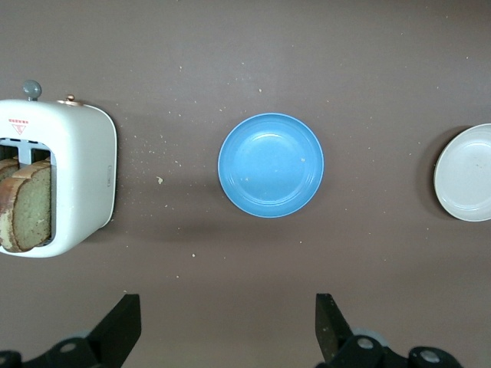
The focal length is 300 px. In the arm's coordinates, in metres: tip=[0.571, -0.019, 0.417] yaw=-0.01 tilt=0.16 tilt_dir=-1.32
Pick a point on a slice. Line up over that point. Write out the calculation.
Slice: at (26, 191)
Where the gripper would land: (233, 168)
Gap right in the image: about -0.250 m
Gap up in the image: about 0.015 m (measured parallel to the ground, though from here the point appears below the landing spot)
Image right, in the arm's axes = (cos(yaw), sin(yaw)) = (cos(-0.01), sin(-0.01)) = (1.000, -0.010)
Image up, in the arm's axes = (-sin(yaw), cos(yaw)) = (0.010, 1.000)
Move = gap right * image right + gap up * image up = -0.250 * (1.000, -0.010) + 0.015 * (0.010, 1.000) = (-0.250, 0.017) m
Goal = tip + move = (0.571, -0.019) + (-0.250, 0.017) = (0.321, -0.002) m
Length of the move = sqrt((-0.250)^2 + 0.017^2) = 0.251 m
Already lined up (within 0.02 m)? 0.251 >= 0.02, so no
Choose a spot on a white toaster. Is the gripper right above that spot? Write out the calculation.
White toaster: at (72, 132)
Where the gripper would land: (233, 168)
Gap right in the image: about -0.216 m
Gap up in the image: about 0.083 m
Image right, in the arm's axes = (cos(yaw), sin(yaw)) = (cos(-0.01), sin(-0.01)) = (1.000, -0.010)
Image up, in the arm's axes = (-sin(yaw), cos(yaw)) = (0.010, 1.000)
Move = gap right * image right + gap up * image up = -0.216 * (1.000, -0.010) + 0.083 * (0.010, 1.000) = (-0.215, 0.085) m
Goal = tip + move = (0.571, -0.019) + (-0.215, 0.085) = (0.356, 0.066) m
Length of the move = sqrt((-0.215)^2 + 0.085^2) = 0.231 m
Lined up (within 0.02 m)? 0.231 >= 0.02, so no
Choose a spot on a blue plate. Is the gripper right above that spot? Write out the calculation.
Blue plate: at (270, 159)
Where the gripper would land: (233, 168)
Gap right in the image: about 0.071 m
Gap up in the image: about 0.016 m
Image right, in the arm's axes = (cos(yaw), sin(yaw)) = (cos(-0.01), sin(-0.01)) = (1.000, -0.010)
Image up, in the arm's axes = (-sin(yaw), cos(yaw)) = (0.010, 1.000)
Move = gap right * image right + gap up * image up = 0.071 * (1.000, -0.010) + 0.016 * (0.010, 1.000) = (0.071, 0.015) m
Goal = tip + move = (0.571, -0.019) + (0.071, 0.015) = (0.642, -0.004) m
Length of the move = sqrt(0.071^2 + 0.015^2) = 0.073 m
Lined up (within 0.02 m)? 0.073 >= 0.02, so no
